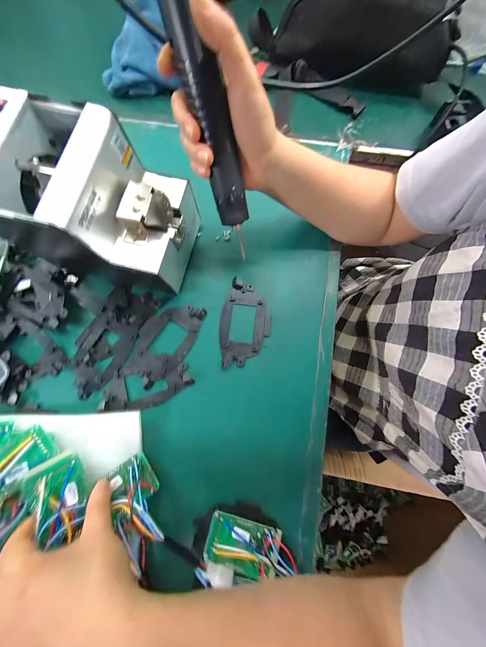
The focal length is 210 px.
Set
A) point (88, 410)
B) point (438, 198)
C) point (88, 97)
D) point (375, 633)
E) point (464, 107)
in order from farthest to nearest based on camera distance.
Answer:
1. point (88, 97)
2. point (464, 107)
3. point (88, 410)
4. point (438, 198)
5. point (375, 633)

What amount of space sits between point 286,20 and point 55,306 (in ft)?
1.934

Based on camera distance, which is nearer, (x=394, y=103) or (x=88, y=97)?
(x=394, y=103)

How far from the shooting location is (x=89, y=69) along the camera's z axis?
41.2cm

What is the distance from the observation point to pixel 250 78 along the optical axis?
0.166 meters

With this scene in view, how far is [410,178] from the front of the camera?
9.63 inches

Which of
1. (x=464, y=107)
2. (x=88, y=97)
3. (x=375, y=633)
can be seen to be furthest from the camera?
(x=88, y=97)

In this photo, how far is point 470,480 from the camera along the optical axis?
179 millimetres

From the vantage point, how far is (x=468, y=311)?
0.199m

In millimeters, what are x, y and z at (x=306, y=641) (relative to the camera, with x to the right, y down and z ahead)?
(47, 234, 157)

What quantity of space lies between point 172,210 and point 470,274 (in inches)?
12.35

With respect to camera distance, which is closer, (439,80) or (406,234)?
(406,234)

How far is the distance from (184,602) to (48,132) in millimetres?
458

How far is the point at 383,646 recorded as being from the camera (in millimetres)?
161

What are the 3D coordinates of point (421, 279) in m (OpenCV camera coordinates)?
(0.213, -0.052, 0.255)

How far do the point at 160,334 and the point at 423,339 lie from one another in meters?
0.324

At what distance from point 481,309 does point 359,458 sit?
506 millimetres

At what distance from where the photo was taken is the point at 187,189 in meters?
0.264

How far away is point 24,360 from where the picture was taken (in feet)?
0.957

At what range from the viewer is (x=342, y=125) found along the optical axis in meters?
0.372

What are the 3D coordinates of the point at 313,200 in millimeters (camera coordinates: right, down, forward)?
(86, -150, 260)

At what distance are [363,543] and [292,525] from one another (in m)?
0.927

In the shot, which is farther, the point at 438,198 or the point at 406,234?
the point at 406,234
